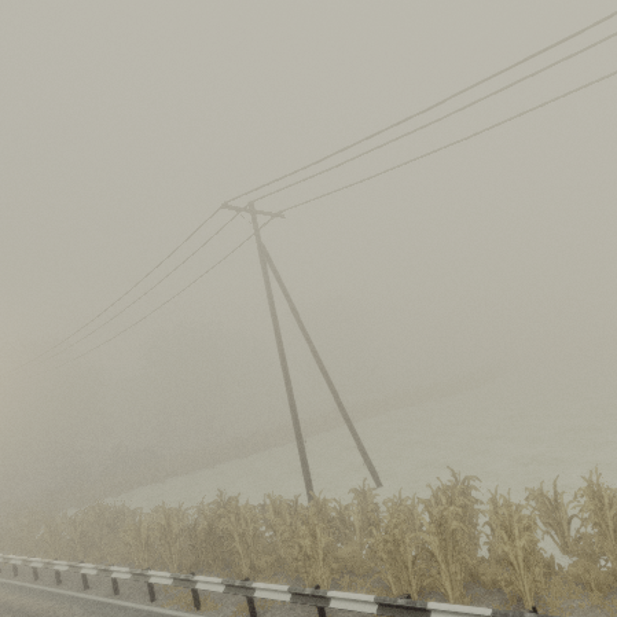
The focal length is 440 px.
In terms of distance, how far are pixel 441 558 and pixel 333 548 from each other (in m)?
4.04

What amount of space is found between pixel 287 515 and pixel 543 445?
1415cm

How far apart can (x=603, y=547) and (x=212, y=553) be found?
33.1 feet

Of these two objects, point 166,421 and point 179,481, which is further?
point 166,421

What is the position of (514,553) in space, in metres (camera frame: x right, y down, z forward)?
(3.63, 4.34, 7.22)

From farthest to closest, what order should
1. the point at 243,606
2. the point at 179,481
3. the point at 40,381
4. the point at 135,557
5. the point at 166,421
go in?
the point at 166,421, the point at 40,381, the point at 179,481, the point at 135,557, the point at 243,606

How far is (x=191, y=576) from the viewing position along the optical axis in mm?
10090

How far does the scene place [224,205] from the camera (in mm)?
17018

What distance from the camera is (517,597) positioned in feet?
24.6

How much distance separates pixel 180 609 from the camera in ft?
34.8

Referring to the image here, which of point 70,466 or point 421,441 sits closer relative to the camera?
point 421,441

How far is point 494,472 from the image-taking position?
1764 cm

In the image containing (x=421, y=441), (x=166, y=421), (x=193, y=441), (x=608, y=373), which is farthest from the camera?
(x=193, y=441)

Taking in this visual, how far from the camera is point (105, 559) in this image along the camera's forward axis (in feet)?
55.3

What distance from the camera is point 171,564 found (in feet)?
43.9

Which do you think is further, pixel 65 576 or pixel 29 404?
pixel 29 404
